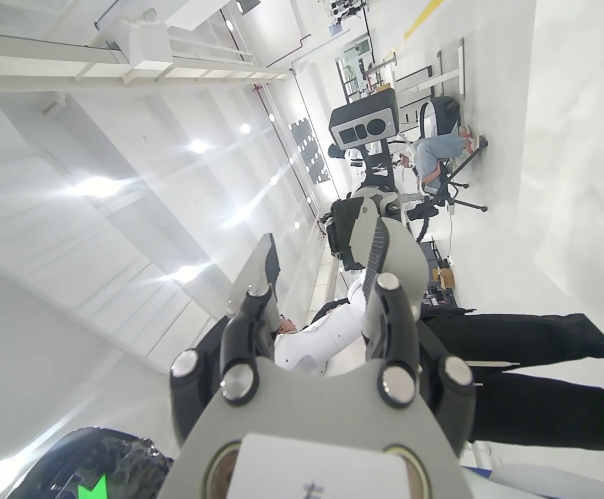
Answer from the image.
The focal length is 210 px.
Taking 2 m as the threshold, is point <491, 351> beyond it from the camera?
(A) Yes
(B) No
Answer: B
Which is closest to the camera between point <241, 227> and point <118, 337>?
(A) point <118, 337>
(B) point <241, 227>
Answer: A
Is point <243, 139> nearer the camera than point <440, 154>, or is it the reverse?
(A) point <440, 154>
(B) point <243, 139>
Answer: A
